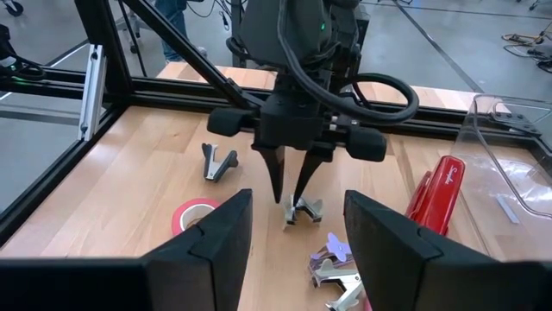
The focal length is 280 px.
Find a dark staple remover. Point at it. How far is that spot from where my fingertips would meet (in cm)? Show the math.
Where the fingertips would meet: at (301, 202), depth ≈ 10.9 cm
Dark staple remover: at (211, 173), depth ≈ 37.9 cm
Ahead = object depth − fingertip depth = 37.9 − 10.9 = 27.0 cm
Right of the fingertips ≈ -9.6 cm
Down from the fingertips ≈ 0.7 cm
Distance = √(ahead² + right² + down²) = √(27.0² + (-9.6)² + 0.7²) = 28.7 cm
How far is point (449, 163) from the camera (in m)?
0.347
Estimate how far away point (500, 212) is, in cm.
37.0
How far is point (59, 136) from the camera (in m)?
0.429
